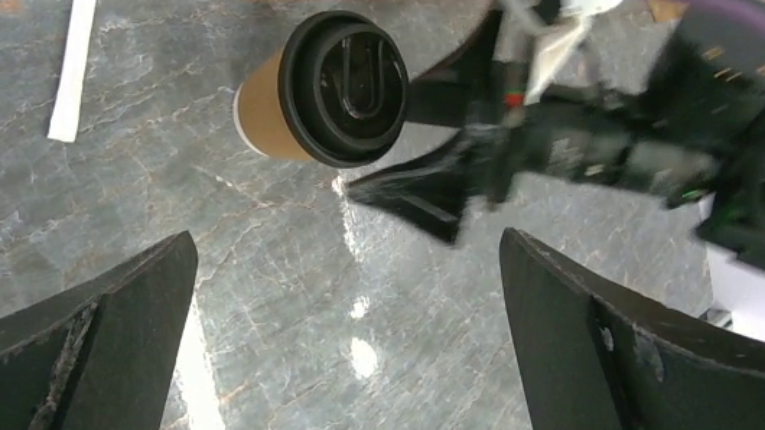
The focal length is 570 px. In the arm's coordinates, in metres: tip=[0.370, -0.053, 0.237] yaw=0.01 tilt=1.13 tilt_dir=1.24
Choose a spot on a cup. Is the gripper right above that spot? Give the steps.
Cup: pixel (325, 100)
Spot straight below the gripper: (124, 249)
Gap right in the image ≈ 0.075 m
Gap up in the image ≈ 0.079 m
Image right, in the arm's axes = (cos(yaw), sin(yaw)) = (cos(0.01), sin(0.01)) = (1.000, 0.010)
Image up, in the arm's axes = (-sin(yaw), cos(yaw)) = (-0.010, 1.000)
Move = gap right × image right + gap up × image up = 0.075 × (1.000, 0.010) + 0.079 × (-0.010, 1.000) = (0.074, 0.080) m
New position = tip + move = (0.370, -0.053) + (0.074, 0.080) = (0.444, 0.027) m
Distance to move = √(0.074² + 0.080²) = 0.109 m
Lined up (within 0.02 m)? 0.109 ≥ 0.02, so no
